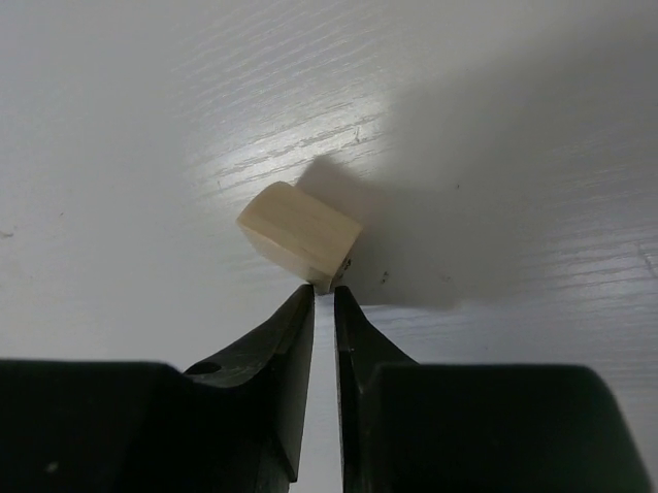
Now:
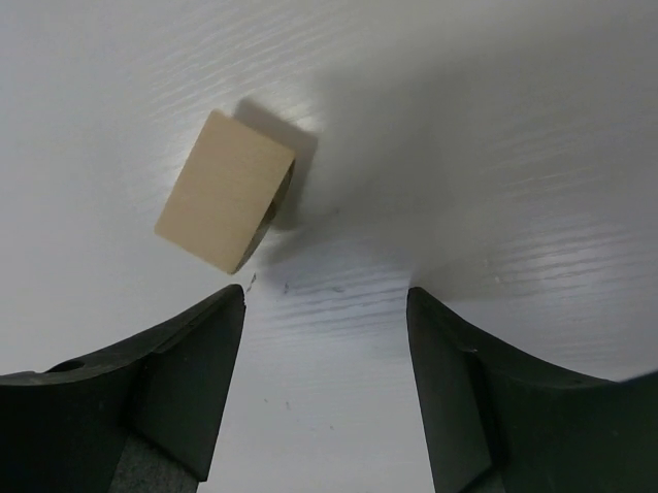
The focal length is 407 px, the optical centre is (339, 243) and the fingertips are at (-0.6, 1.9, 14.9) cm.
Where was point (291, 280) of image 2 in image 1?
[389, 268]
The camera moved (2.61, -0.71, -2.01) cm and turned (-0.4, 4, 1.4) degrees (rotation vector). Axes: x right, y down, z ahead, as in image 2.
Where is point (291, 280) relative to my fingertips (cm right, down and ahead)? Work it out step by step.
Match in image 1: (389, 268)
Lens distortion: small
Without the rotation = (389, 268) rotated by (0.4, -4, -1.4) degrees = (361, 264)
Parallax in x = 361 - 291 = 70 px
Pixels from centre = 361 - 339 = 22 px
Depth = (focal length * move right - pixels from centre * move ahead) / parallax = (407 * 2.61 - 22 * (-2.01)) / 70 = (1062.27 - (-44.22)) / 70 = 1106.49 / 70 = 15.8 cm
Right of the camera = (x - centre x) * depth / focal length = (291 - 339) * 15.8 / 407 = -1.9 cm
Down from the camera = (y - centre y) * depth / focal length = (280 - 243) * 15.8 / 407 = 1.4 cm
Offset = (right, down, depth) - fingertips = (-1.9, 1.4, 15.8) - (-0.6, 1.9, 14.9) = (-1.3, -0.5, 0.9) cm
Between the fingers? maybe
